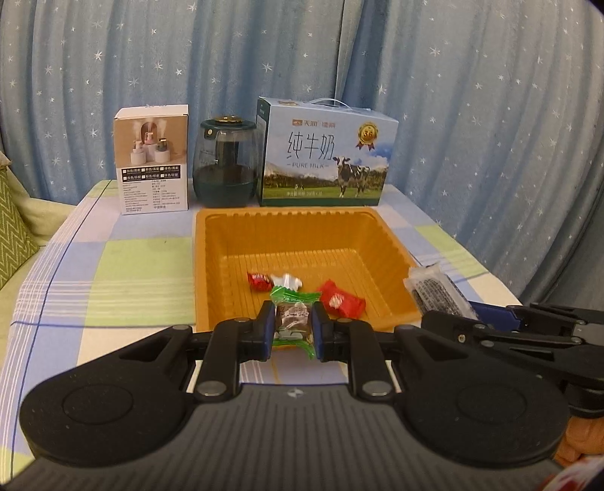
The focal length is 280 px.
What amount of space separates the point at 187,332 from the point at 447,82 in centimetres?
86.6

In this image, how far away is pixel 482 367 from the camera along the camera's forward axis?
59 mm

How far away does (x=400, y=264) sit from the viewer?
1.196 feet

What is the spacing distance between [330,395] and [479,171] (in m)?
0.958

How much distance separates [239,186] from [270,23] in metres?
0.520

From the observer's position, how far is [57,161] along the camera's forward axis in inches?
30.58

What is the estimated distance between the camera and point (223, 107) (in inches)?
28.11

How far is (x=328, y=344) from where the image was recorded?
9.5cm

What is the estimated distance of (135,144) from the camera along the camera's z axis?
0.406 meters

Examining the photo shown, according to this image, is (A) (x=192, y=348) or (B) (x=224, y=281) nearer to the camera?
(A) (x=192, y=348)

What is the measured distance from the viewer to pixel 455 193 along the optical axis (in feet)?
2.695

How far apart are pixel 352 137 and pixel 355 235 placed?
0.682 ft

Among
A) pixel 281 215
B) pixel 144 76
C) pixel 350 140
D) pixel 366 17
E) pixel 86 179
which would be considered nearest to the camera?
pixel 281 215

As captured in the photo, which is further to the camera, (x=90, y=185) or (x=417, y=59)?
(x=90, y=185)

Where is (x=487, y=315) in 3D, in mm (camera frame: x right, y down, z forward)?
(144, 58, 170)

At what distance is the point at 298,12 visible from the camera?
20.47 inches

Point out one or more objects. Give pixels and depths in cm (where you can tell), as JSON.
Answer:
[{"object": "blue milk carton", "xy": [325, 155], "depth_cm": 52.9}, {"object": "green-wrapped candy", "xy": [291, 310]}, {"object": "dark glass jar", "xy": [227, 166]}, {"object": "orange tray", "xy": [211, 264]}, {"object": "white product box", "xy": [153, 185], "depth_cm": 45.8}, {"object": "tablecloth", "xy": [132, 280], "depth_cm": 33.9}]

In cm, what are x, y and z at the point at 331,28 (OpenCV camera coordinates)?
(8.7, -49.6, 53.0)
